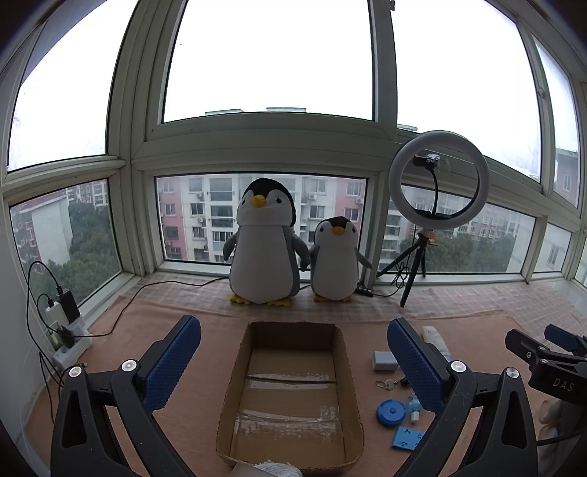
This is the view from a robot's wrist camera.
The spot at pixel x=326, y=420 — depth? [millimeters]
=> 265 millimeters
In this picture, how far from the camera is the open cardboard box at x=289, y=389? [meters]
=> 0.321 meters
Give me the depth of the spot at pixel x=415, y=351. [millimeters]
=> 77 millimeters
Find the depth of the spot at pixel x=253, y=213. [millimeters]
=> 495 millimeters
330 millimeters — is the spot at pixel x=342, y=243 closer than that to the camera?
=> no
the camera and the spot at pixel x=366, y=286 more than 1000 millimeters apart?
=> no
